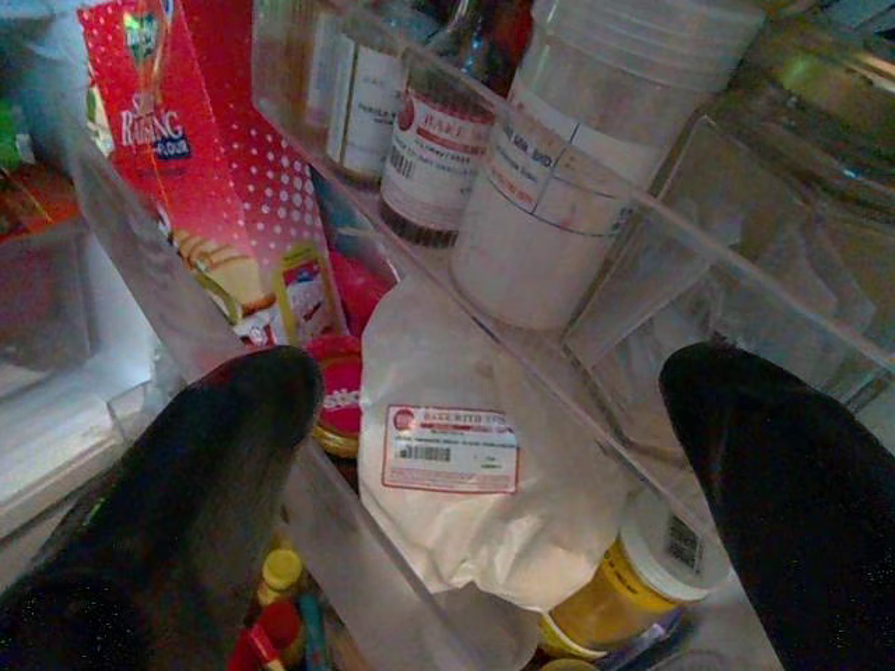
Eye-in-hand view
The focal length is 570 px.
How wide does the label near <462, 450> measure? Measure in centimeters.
I'd put it at 3 centimeters.
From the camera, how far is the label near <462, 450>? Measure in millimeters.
Approximately 232 millimeters.
